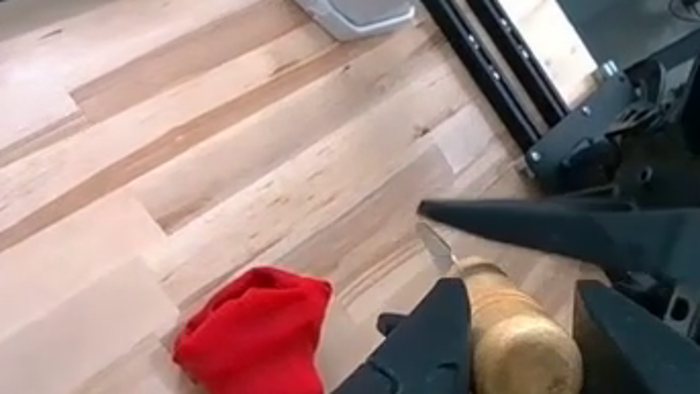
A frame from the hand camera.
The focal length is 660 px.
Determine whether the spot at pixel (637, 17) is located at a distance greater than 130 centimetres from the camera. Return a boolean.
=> true
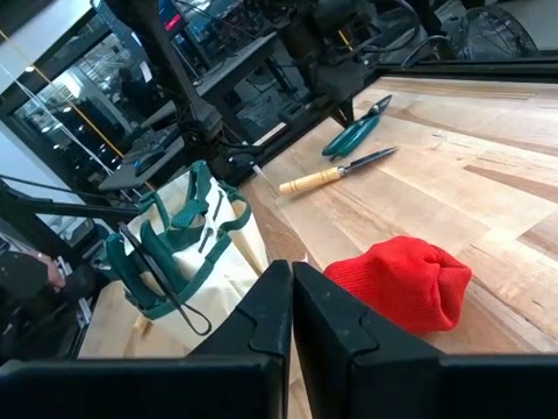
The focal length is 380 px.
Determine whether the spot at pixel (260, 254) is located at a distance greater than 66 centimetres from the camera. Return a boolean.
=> false
